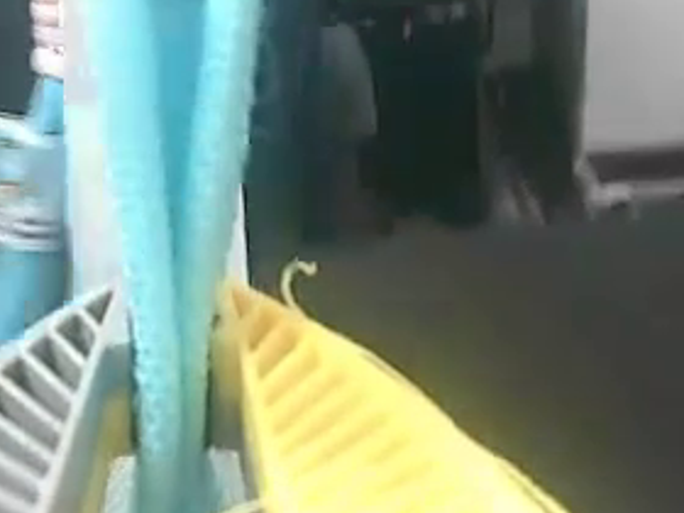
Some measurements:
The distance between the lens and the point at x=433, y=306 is 59.0 centimeters.
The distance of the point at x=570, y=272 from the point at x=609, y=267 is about 2.1 centimeters.
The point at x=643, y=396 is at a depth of 50.4 centimeters.
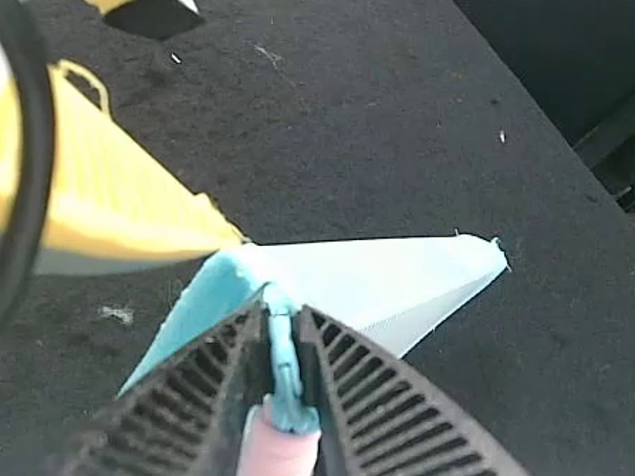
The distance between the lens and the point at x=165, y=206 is 12.0 centimeters.
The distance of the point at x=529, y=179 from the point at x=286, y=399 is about 36.1 centimeters.
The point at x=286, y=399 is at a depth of 13.2 centimeters.
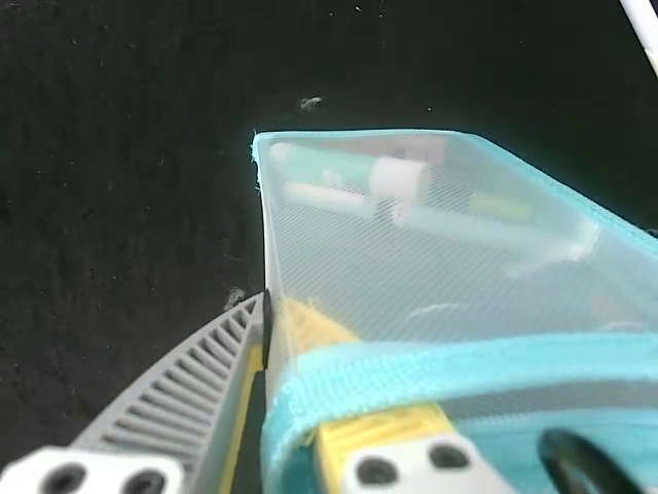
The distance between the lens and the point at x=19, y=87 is 27.0 centimeters.
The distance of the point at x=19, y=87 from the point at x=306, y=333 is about 25.6 centimeters.
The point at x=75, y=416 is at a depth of 28.5 centimeters.
